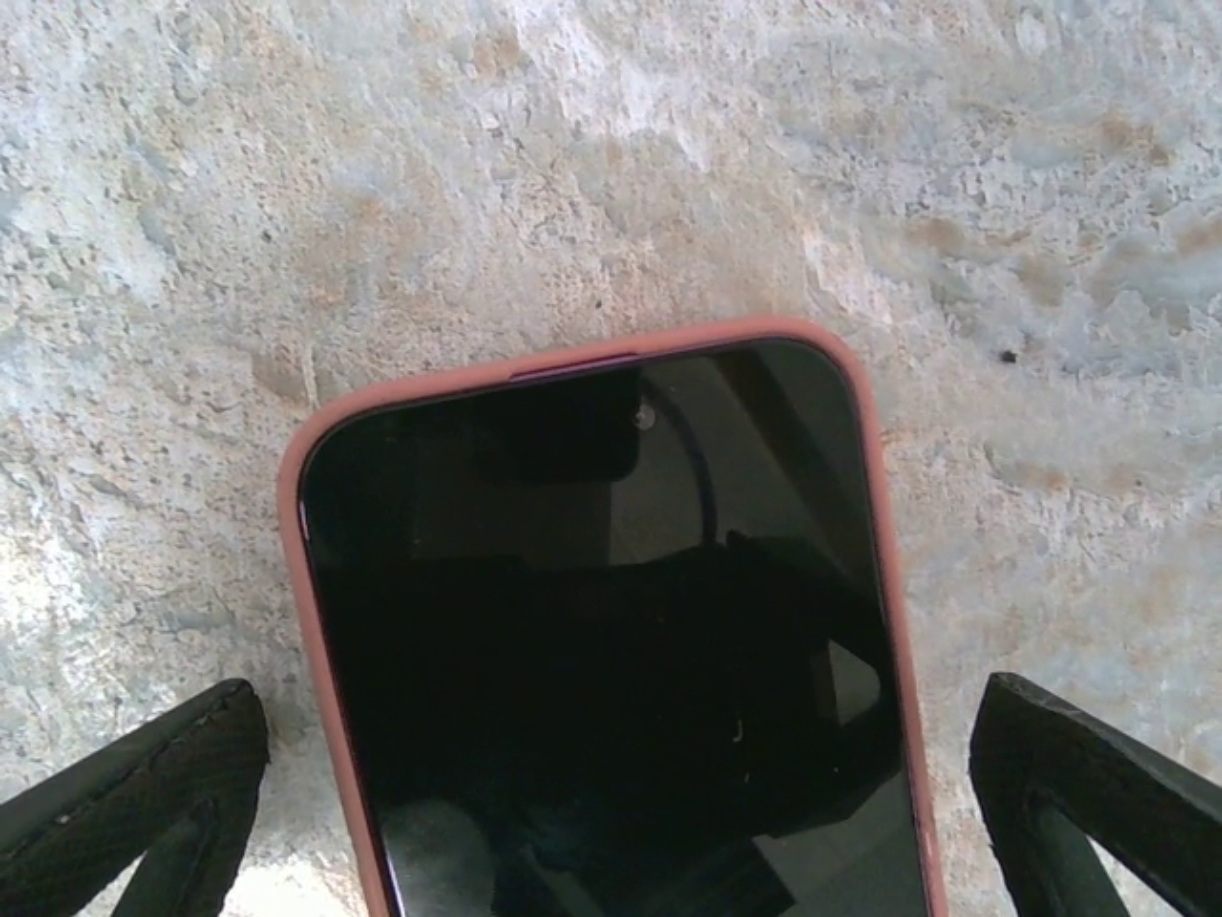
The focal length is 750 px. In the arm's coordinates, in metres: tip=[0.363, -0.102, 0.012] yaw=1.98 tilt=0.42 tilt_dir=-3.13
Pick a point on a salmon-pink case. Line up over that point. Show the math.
Salmon-pink case: pixel (300, 574)
Spot straight below the gripper: (619, 719)
Offset right in the image ≈ -0.038 m
Offset up in the image ≈ 0.021 m
Image right, in the arm's axes = (cos(yaw), sin(yaw)) = (cos(1.98), sin(1.98)) = (-0.398, 0.917)
Image up, in the arm's axes = (-sin(yaw), cos(yaw)) = (-0.917, -0.398)
Move = offset right × image right + offset up × image up = -0.038 × (-0.398, 0.917) + 0.021 × (-0.917, -0.398) = (-0.004, -0.043) m
Goal = tip + move = (0.363, -0.102) + (-0.004, -0.043) = (0.359, -0.145) m
Distance to move = √((-0.004)² + (-0.043)²) = 0.043 m
Already lined up (within 0.02 m)? 0.043 ≥ 0.02, so no
